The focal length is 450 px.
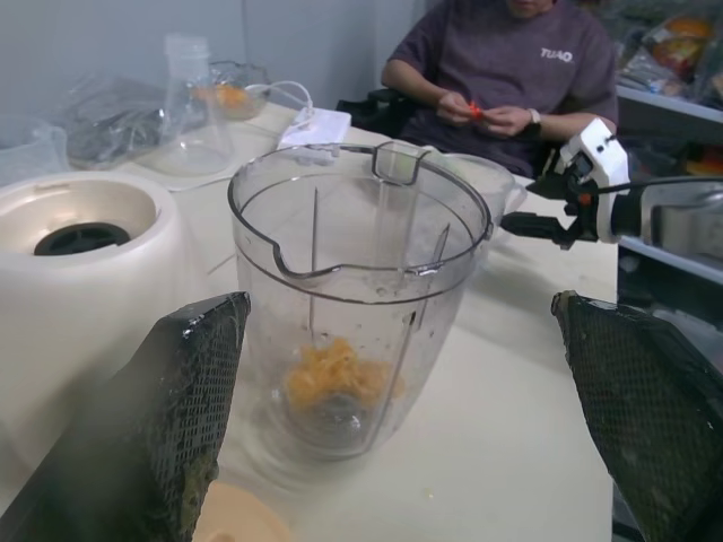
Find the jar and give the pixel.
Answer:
(358,282)

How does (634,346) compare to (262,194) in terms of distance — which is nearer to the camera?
(634,346)

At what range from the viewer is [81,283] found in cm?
20.3

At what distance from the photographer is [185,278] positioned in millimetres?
243

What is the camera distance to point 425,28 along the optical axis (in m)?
1.186

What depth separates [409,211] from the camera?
0.276 metres

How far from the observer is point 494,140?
1.117 m

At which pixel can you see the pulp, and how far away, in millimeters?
(332,379), 226 millimeters

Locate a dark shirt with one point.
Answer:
(503, 62)

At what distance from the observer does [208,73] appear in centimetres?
56.0

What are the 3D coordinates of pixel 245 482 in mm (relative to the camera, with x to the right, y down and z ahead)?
(-72, 134, 277)

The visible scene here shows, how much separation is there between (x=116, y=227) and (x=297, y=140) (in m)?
0.445

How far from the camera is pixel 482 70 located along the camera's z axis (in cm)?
112.6

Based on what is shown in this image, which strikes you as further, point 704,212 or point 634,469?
point 704,212

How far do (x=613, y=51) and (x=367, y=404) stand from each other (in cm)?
122.7

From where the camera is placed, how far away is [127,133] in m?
0.584

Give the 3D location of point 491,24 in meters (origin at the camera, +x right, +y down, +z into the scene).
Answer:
(0.328, -0.617, 1.106)

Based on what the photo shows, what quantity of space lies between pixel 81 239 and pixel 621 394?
26.2 centimetres

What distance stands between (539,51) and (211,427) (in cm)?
125.1

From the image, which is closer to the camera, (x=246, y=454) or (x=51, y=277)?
(x=51, y=277)
